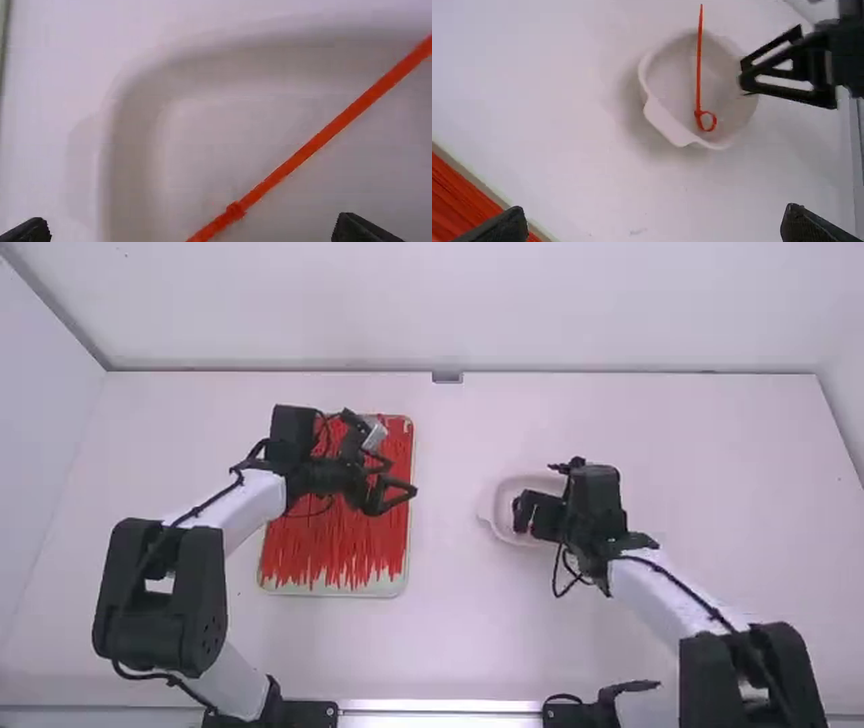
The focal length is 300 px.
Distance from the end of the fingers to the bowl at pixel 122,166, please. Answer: approximately 12.7cm
